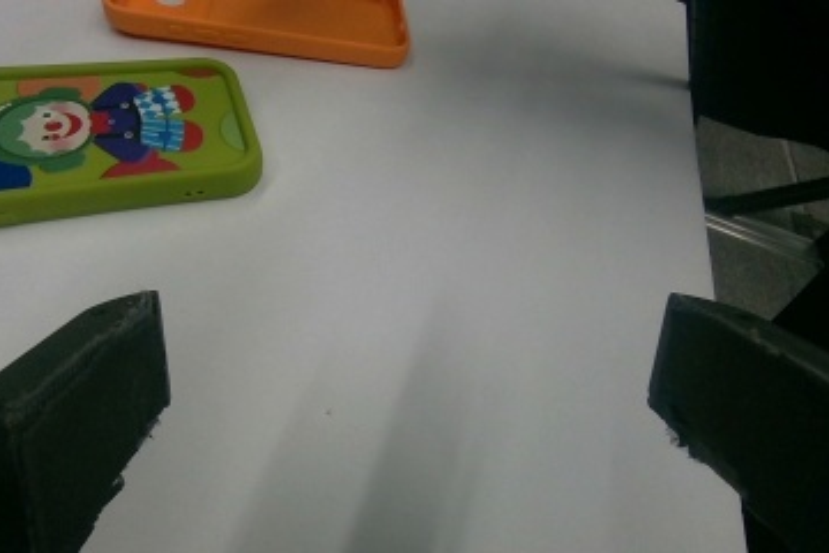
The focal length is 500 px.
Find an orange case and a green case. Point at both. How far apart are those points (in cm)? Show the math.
Orange case: pixel (348, 31), depth ≈ 27.5 cm
Green case: pixel (17, 144), depth ≈ 17.7 cm
Gap in the image plane ≈ 14.5 cm
Depth gap = 27.5 - 17.7 = 9.8 cm
Straight-line distance = sqrt(gap in the image plane^2 + depth gap^2) = sqrt(14.5^2 + 9.8^2) = 17.5 cm
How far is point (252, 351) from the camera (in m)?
0.158
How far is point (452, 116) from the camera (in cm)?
24.8
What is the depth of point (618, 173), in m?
0.244
